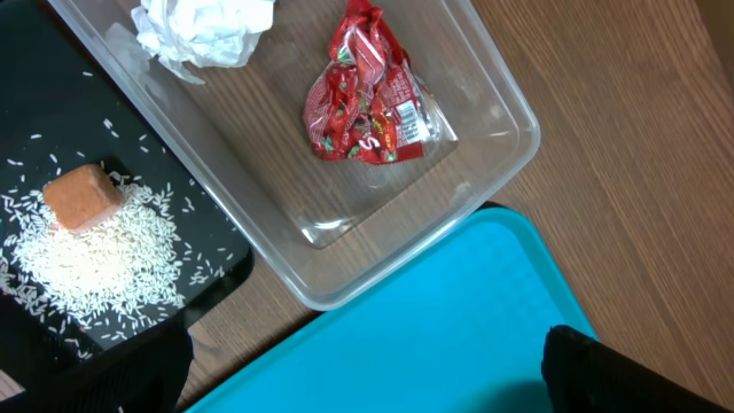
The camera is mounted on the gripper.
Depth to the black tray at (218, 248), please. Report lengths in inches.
about 12in

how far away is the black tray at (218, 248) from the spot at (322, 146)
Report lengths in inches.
about 5in

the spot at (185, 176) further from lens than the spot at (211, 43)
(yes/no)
yes

